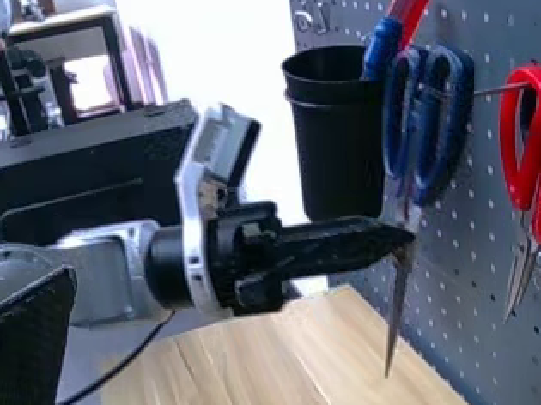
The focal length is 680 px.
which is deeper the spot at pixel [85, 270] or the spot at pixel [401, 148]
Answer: the spot at pixel [401, 148]
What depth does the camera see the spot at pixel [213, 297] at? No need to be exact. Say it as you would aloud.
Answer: thirty-seven centimetres
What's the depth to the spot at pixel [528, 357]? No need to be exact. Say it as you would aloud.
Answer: forty-eight centimetres
